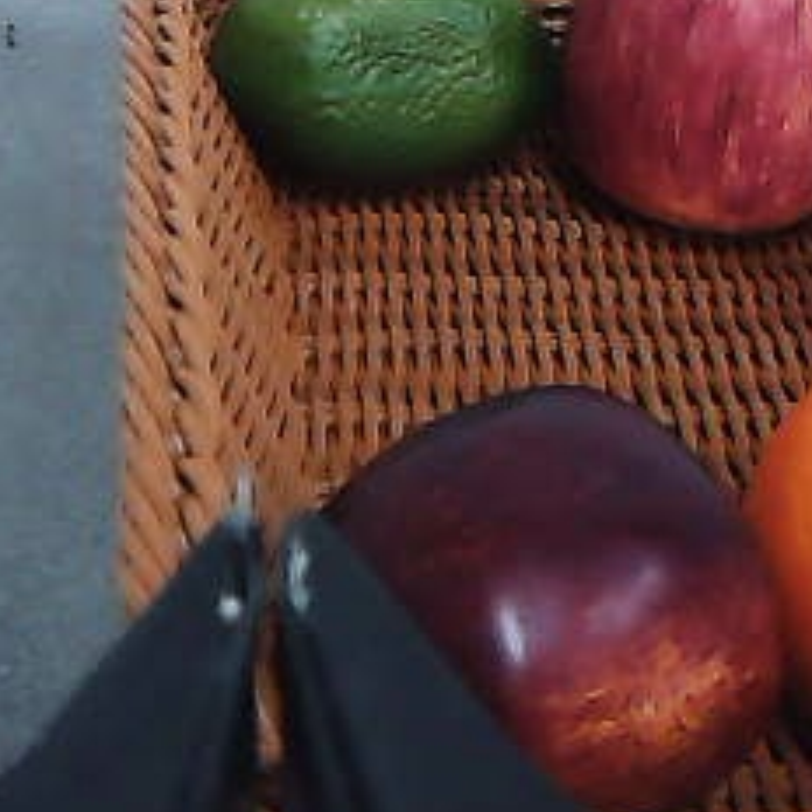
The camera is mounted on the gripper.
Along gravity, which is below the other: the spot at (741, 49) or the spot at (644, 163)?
The spot at (644, 163) is lower.
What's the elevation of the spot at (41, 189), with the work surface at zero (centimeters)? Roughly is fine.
Its height is 0 cm.
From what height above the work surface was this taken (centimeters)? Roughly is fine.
It's 22 cm up.
